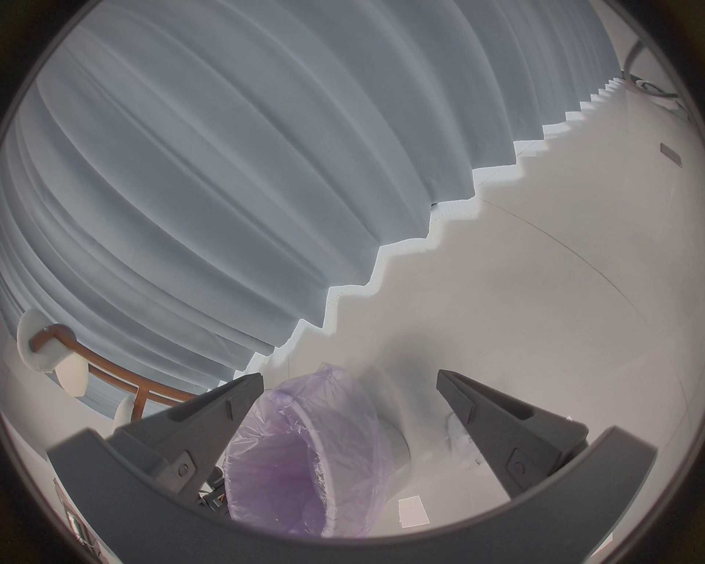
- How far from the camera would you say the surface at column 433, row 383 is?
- Maybe 12 inches.
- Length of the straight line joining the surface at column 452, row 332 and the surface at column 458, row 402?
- That's roughly 12 inches.
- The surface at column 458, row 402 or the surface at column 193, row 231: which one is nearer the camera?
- Should be the surface at column 458, row 402.
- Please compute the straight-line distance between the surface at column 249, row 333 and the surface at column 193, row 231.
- Best guess: 14 inches.
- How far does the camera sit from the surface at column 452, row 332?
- Somewhere near 13 inches.
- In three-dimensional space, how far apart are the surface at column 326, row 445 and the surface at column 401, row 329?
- That's roughly 12 inches.
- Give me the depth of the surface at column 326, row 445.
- Close to 5 inches.
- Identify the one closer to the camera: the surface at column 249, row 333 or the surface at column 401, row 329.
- The surface at column 401, row 329 is the nearer one.
